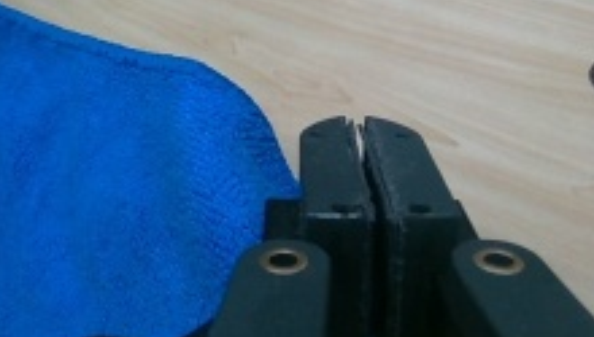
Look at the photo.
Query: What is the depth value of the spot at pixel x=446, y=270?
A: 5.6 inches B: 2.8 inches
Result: B
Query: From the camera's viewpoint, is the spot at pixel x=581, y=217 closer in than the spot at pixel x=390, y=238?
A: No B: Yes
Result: A
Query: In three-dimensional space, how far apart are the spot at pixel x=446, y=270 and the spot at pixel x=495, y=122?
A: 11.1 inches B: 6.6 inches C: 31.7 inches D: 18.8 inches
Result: A
